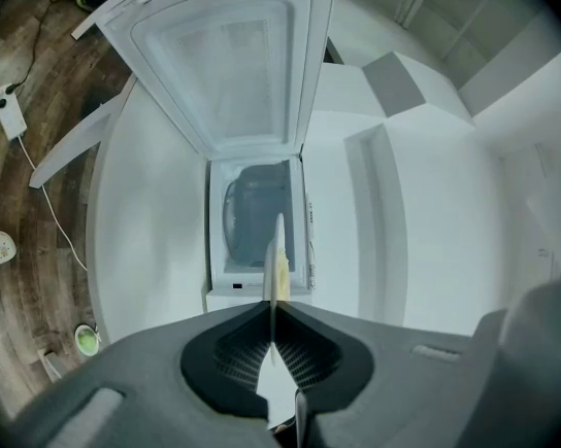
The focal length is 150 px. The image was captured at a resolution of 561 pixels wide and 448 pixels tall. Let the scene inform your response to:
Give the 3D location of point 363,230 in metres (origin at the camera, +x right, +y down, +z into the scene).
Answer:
(0.409, 0.029, 0.717)

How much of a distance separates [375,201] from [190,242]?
0.823 metres

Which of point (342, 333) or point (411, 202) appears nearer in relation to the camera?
point (342, 333)

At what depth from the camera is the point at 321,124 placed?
64.5 centimetres

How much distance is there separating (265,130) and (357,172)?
63.0 centimetres

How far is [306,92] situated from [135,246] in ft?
1.064

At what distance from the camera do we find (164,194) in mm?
218

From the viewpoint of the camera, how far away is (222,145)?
12.68 inches

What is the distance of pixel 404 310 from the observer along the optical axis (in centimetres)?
52.7

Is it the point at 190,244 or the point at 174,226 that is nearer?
the point at 174,226

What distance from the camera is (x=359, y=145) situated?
76.1 centimetres

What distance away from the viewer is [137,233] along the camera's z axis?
0.160 m

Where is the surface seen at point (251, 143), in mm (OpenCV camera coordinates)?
(-65, -183, 326)

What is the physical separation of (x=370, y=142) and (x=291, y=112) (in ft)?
2.428

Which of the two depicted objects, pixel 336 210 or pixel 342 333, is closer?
pixel 342 333

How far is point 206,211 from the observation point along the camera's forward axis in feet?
1.253

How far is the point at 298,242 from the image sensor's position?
0.361m

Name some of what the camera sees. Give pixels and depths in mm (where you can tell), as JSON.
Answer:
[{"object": "open microwave", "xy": [258, 224], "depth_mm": 627}, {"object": "plate", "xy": [275, 259]}]
